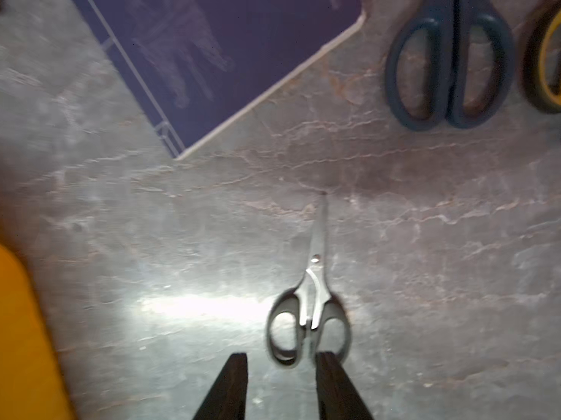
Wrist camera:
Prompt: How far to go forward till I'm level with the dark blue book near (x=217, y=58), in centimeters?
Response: 10.3

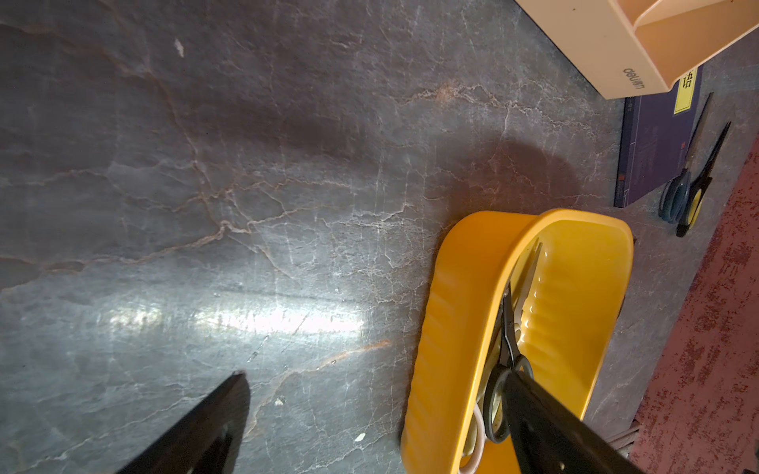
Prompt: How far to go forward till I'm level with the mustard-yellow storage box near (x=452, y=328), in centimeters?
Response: 6.3

